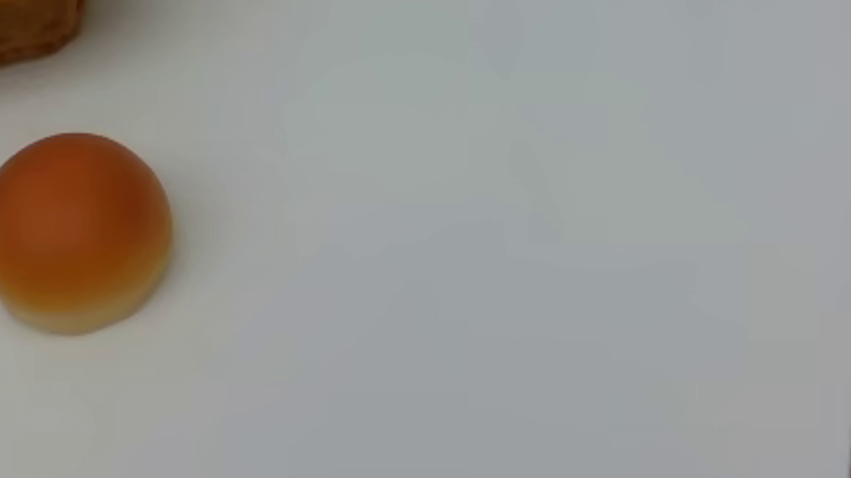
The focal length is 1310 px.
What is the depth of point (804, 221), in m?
0.47
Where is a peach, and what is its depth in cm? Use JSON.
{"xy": [73, 230], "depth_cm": 43.7}
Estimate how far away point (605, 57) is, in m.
0.54
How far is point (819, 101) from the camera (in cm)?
50.9
